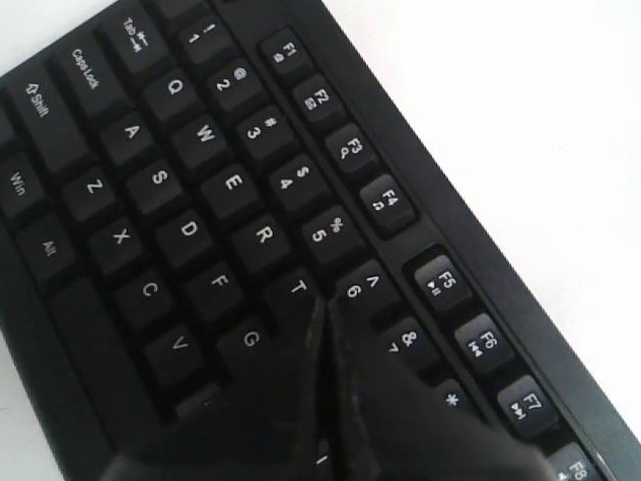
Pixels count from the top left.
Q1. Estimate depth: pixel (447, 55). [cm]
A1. 17.2 cm

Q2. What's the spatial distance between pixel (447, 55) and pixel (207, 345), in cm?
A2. 12.4 cm

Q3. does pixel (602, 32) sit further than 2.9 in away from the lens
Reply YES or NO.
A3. YES

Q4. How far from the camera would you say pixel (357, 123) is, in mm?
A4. 151 mm

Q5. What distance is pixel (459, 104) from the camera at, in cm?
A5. 16.9 cm

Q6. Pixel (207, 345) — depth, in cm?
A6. 14.4 cm

